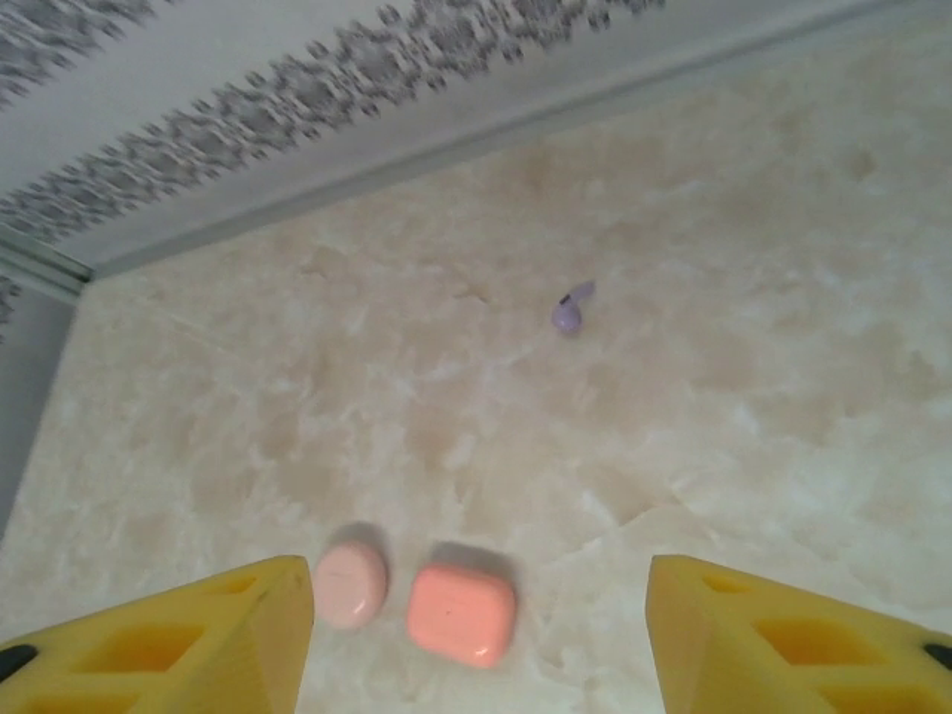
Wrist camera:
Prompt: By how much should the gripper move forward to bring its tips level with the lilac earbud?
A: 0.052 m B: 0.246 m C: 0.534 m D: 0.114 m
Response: B: 0.246 m

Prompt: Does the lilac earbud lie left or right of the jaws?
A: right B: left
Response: A: right

